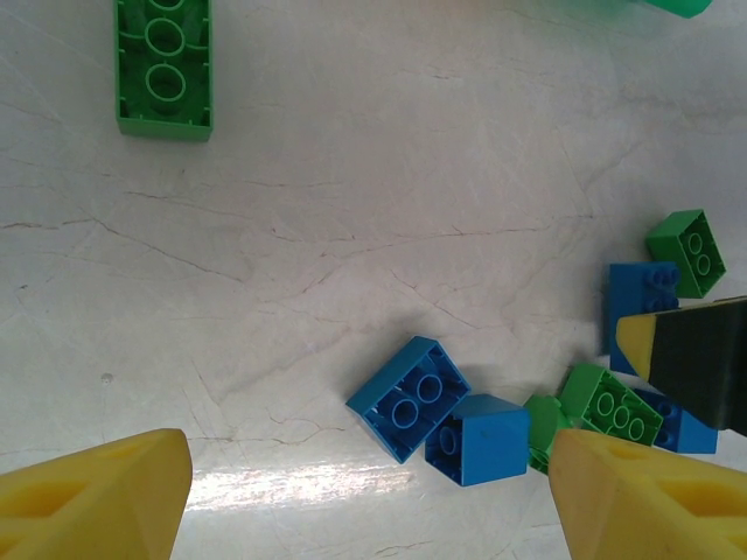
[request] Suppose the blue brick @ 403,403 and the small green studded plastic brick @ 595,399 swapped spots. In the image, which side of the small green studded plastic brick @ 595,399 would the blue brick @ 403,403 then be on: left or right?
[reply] right
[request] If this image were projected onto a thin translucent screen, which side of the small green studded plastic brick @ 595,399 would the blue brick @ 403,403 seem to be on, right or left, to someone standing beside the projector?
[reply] left
